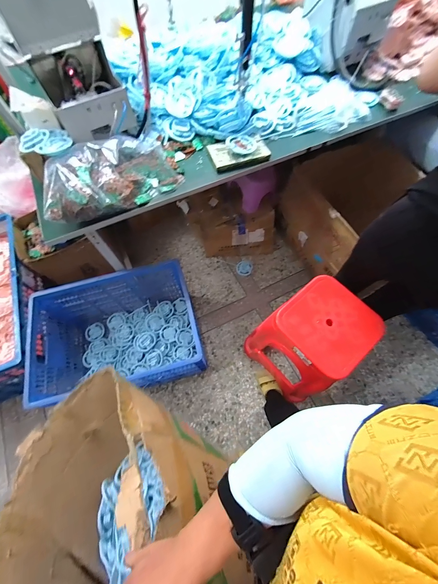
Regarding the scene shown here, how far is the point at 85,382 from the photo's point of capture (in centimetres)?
74.2

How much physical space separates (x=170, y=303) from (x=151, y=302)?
0.11 metres

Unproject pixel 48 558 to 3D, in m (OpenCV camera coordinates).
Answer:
(-0.335, 0.524, 0.464)

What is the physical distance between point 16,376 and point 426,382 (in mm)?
2049

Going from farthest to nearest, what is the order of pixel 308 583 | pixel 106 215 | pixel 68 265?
pixel 68 265
pixel 106 215
pixel 308 583

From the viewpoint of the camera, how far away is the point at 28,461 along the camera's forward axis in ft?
1.85

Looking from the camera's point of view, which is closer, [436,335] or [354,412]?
[354,412]

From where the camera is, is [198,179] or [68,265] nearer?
[198,179]

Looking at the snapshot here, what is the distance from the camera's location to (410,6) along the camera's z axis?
1017mm

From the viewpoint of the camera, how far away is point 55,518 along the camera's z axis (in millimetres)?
523

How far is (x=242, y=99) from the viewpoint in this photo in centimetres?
85.0

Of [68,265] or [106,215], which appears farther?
[68,265]

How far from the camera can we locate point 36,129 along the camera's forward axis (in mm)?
761

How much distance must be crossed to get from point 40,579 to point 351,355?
0.92 metres

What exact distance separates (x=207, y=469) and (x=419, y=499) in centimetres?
55.3

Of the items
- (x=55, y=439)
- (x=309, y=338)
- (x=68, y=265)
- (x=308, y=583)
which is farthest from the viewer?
(x=68, y=265)

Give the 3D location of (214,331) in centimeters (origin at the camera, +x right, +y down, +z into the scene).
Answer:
(-2.9, 23.6, 140.2)

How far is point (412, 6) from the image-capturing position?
102.4 centimetres

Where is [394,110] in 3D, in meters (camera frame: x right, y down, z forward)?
(0.728, -0.753, 0.977)

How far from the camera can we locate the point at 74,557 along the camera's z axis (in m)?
0.53

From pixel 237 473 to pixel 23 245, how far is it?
142.8cm

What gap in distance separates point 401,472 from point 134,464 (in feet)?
1.54

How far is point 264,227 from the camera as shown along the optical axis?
1.50 m
